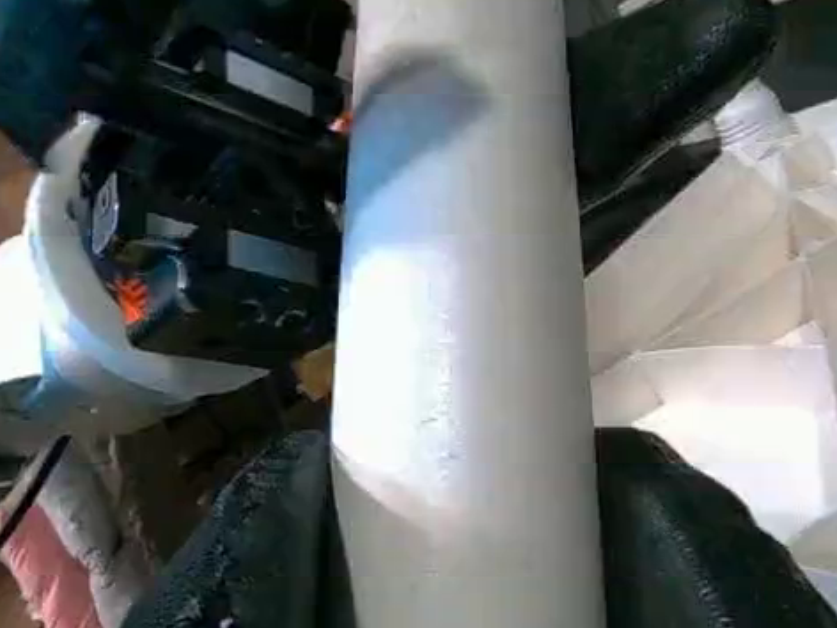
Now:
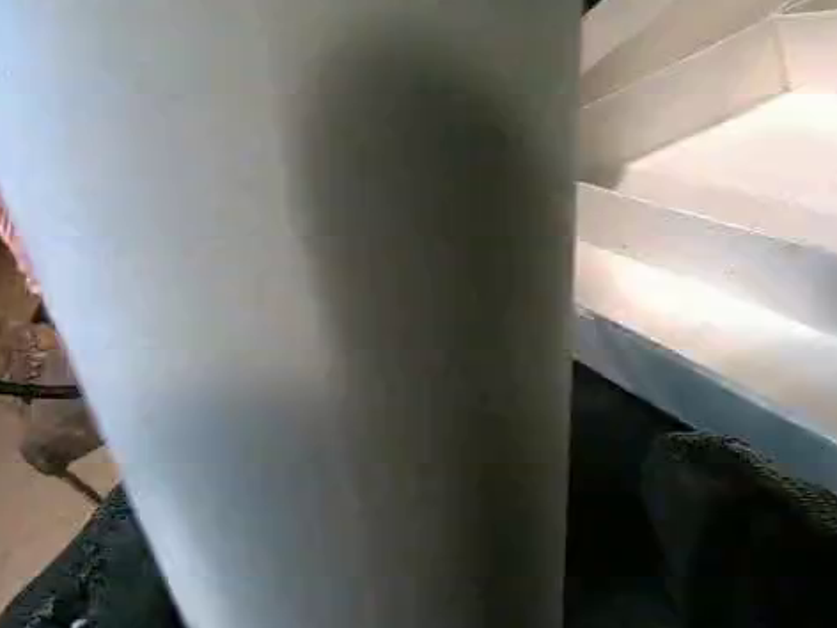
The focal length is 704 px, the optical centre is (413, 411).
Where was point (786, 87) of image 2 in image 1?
[661, 401]
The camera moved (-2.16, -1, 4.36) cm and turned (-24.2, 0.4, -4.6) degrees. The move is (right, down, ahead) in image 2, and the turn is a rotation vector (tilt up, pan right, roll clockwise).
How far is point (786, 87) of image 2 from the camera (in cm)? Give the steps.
Same point in image 1: (661, 401)
Lens distortion: small
Corrected for the turn = (661, 401) rotated by (24.2, -0.4, 4.6) degrees = (692, 106)
Parallax in x = 692 - 786 = -94 px
Pixels from centre = 692 - 413 = 279 px
Depth = (focal length * move right - pixels from centre * move ahead) / parallax = (704 * (-2.16) - 279 * 4.36) / (-94) = (-1520.64 - 1216.44) / (-94) = -2737.08 / (-94) = 29.1 cm
